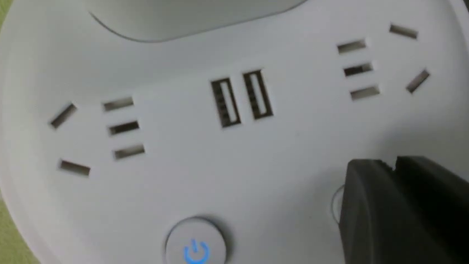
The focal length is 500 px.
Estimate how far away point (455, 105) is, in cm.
12.4
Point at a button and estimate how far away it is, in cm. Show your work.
Location: (195, 246)
Edges: (167, 240), (224, 240)
Apparent size = 224 - 167 = 57 px
Physical size: about 1.3 cm
Depth = focal length * physical size / apparent size = 500 * 1.3 / 57 = 11.4 cm
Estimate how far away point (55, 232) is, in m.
0.12
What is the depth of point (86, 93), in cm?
12.3
